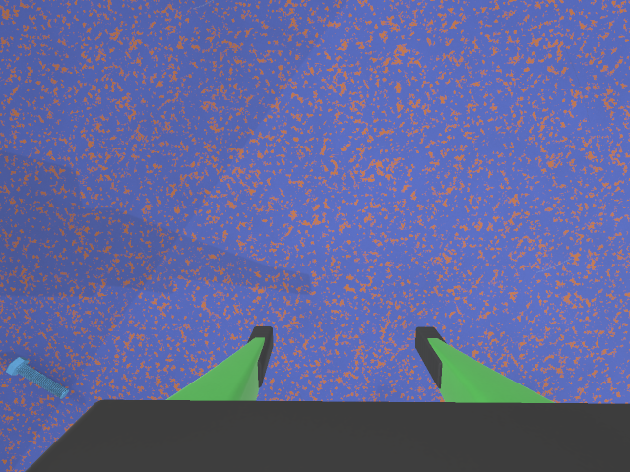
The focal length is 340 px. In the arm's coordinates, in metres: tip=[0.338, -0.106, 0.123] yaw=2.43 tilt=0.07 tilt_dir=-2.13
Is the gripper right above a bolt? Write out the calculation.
Bolt: at (35, 377)
Where the gripper would land: (340, 309)
Error right in the image: about -0.181 m
Error up in the image: about -0.040 m
Image right, in the arm's axes = (cos(yaw), sin(yaw)) = (cos(2.43), sin(2.43)) = (-0.757, 0.653)
Image up, in the arm's axes = (-sin(yaw), cos(yaw)) = (-0.653, -0.757)
Move = error right * image right + error up * image up = -0.181 * (-0.757, 0.653) + (-0.040) * (-0.653, -0.757) = (0.163, -0.088) m
Goal = tip + move = (0.338, -0.106) + (0.163, -0.088) = (0.501, -0.194) m
Distance to move = sqrt(0.163^2 + (-0.088)^2) = 0.185 m
Lined up (within 0.02 m)? 0.185 >= 0.02, so no
